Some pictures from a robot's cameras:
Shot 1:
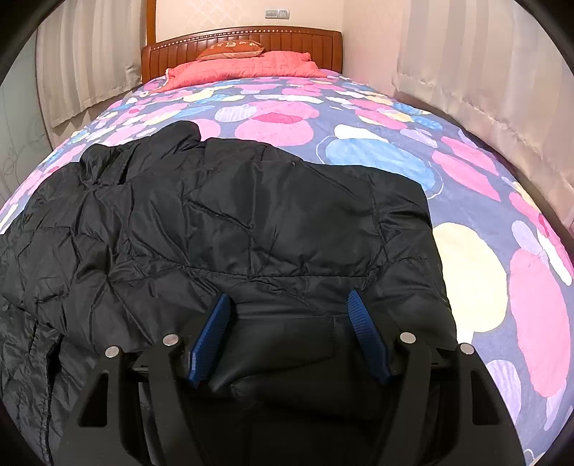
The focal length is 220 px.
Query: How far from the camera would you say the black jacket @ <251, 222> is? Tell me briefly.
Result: About 13 centimetres from the camera.
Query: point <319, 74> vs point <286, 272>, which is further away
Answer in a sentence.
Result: Point <319, 74> lies farther out.
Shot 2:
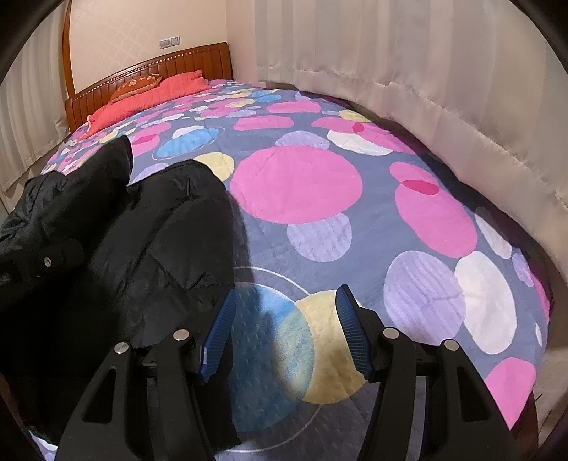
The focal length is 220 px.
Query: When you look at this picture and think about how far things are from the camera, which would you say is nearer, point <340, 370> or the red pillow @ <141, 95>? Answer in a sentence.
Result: Point <340, 370> is closest.
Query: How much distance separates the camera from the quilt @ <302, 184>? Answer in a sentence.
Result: I'd say 25 centimetres.
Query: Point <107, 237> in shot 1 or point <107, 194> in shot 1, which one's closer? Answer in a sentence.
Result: That's point <107, 237> in shot 1.
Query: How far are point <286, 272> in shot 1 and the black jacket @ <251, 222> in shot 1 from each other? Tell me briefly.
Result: Approximately 4 centimetres.
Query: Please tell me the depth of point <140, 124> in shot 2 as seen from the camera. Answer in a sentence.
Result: The camera is 60 centimetres from point <140, 124> in shot 2.
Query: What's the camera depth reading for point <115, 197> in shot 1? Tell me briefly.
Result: Looks like 15 centimetres.
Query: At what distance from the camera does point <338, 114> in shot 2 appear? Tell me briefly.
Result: Roughly 46 centimetres from the viewpoint.
